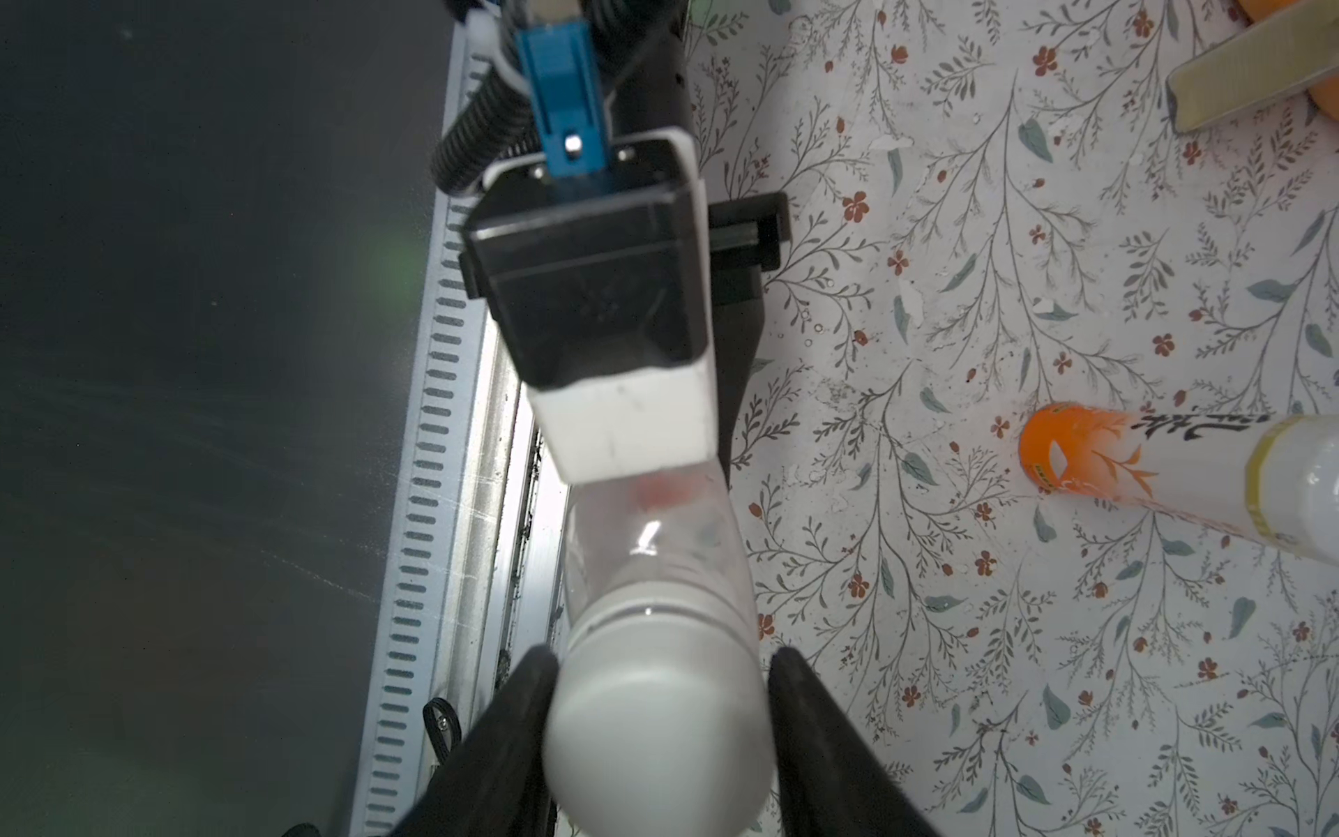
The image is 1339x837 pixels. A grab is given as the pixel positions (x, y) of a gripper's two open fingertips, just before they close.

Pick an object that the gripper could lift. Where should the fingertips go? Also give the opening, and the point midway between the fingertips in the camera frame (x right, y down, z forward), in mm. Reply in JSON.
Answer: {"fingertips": [[414, 693], [472, 726]], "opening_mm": 44, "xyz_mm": [-149, 189, 316]}

